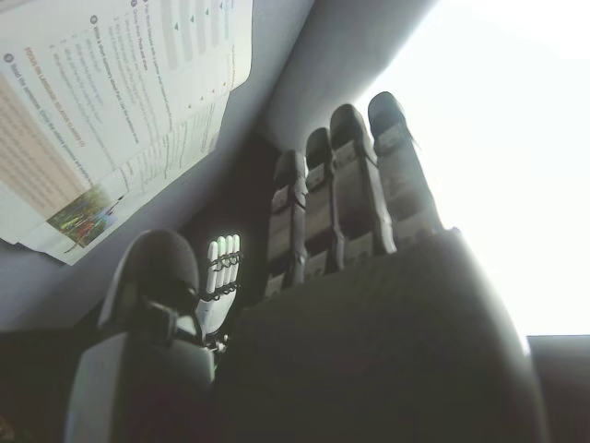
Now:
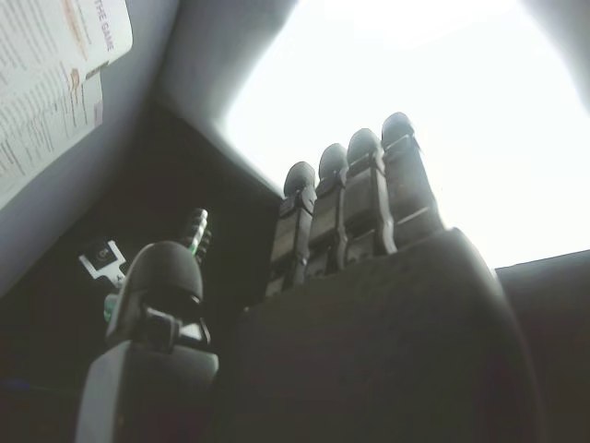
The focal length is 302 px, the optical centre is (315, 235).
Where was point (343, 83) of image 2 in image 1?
[443, 118]
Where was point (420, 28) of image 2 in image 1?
[537, 63]
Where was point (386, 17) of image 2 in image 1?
[498, 54]
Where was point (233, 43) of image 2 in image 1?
[336, 81]
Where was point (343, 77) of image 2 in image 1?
[443, 112]
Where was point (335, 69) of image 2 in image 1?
[435, 104]
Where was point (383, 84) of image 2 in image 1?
[487, 119]
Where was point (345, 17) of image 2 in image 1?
[452, 54]
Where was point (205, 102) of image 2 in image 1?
[301, 134]
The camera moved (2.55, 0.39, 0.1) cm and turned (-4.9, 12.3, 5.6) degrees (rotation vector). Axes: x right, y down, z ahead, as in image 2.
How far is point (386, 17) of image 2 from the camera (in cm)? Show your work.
Same point in image 1: (498, 54)
Lens distortion: small
With the camera's turn undone = (498, 54) rotated by (4.9, -12.3, -5.6) degrees = (408, 23)
Shift in x = 408 - 386 = 22 px
Pixels from centre = 408 - 315 = 93 px
Depth = (focal length * move right - pixels from centre * move ahead) / shift = (302 * 2.55 - 93 * 0.1) / 22 = (770.1 - 9.3) / 22 = 760.8 / 22 = 34.6 cm
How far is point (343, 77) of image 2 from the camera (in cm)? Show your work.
Same point in image 1: (443, 112)
Lens distortion: small
With the camera's turn undone = (443, 112) rotated by (4.9, -12.3, -5.6) degrees = (362, 81)
Shift in x = 362 - 343 = 19 px
Pixels from centre = 362 - 315 = 47 px
Depth = (focal length * move right - pixels from centre * move ahead) / shift = (302 * 2.55 - 47 * 0.1) / 19 = (770.1 - 4.7) / 19 = 765.4 / 19 = 40.3 cm
